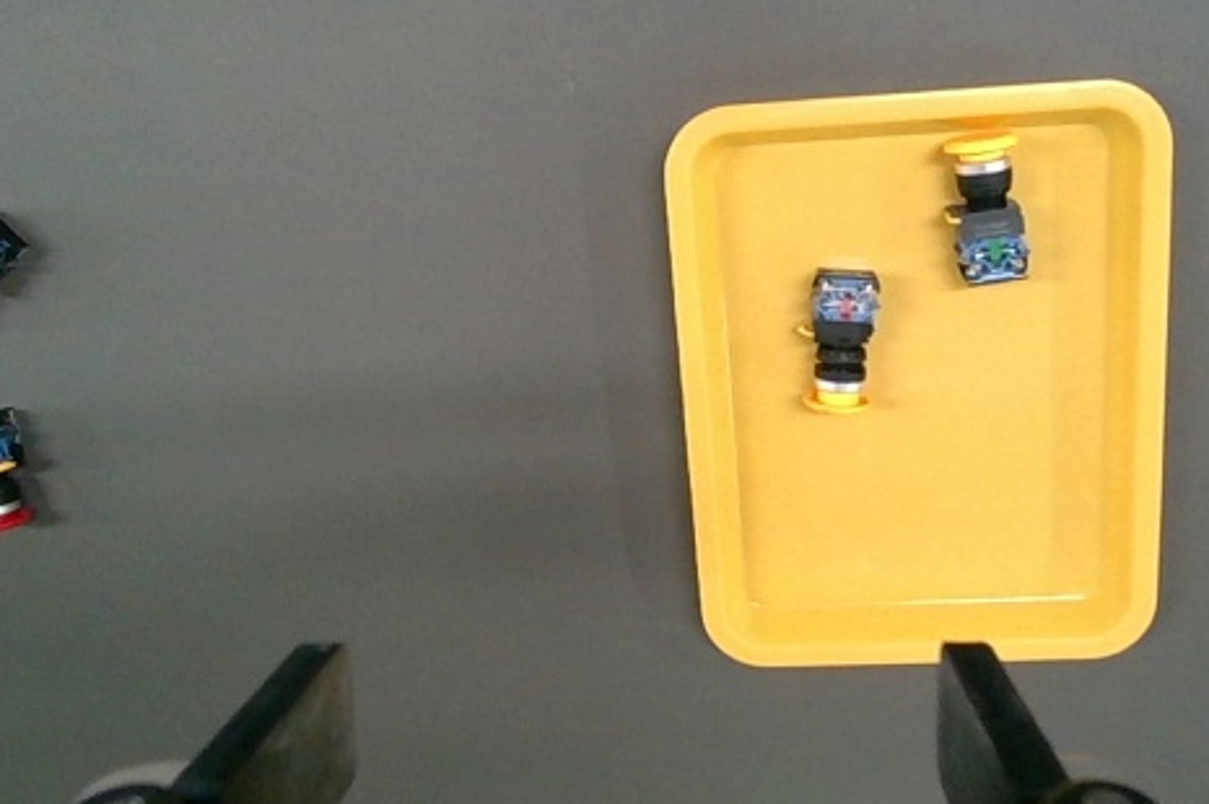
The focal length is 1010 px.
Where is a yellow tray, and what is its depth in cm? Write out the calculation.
Position in the image: (976, 509)
Endpoints: (917, 94), (933, 659)
Span in the image = √((933 - 917)² + (659 - 94)²) = 565 px
Actual span ≈ 33.1 cm
Depth = focal length × actual span / span in the image = 1010 × 33.1 / 565 = 59.2 cm
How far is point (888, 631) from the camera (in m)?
0.61
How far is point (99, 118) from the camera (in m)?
0.59
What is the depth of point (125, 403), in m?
0.64
